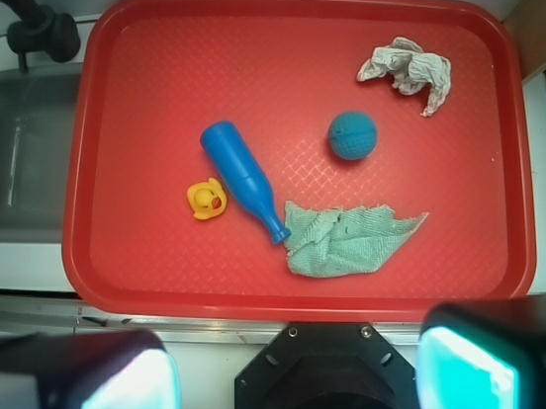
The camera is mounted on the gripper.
**Which way should the camera pan to push the dark faucet further from the centre of the view, left or right? Return JSON.**
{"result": "right"}

**Which direction, left or right, would the blue bottle seen at (242, 179) need to go to end up on the other side of the blue knitted ball as seen by the camera? Return JSON.**
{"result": "right"}

**To make space for a caption beside the yellow duck, away from the blue knitted ball, should the image be padded on the left or right edge? Return JSON.**
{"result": "left"}

**To push the dark faucet toward the yellow duck, which side of the dark faucet does my hand go on, left or right, from the camera's view? Return JSON.**
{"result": "left"}

**From which side should air be blown at the red tray seen at (177, 68) to move it away from the photo's middle, left or right? Return JSON.**
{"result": "right"}

**If the goal is to get the red tray seen at (177, 68) farther from the photo's vertical midline, should I tap its right or left side? Return JSON.**
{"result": "right"}

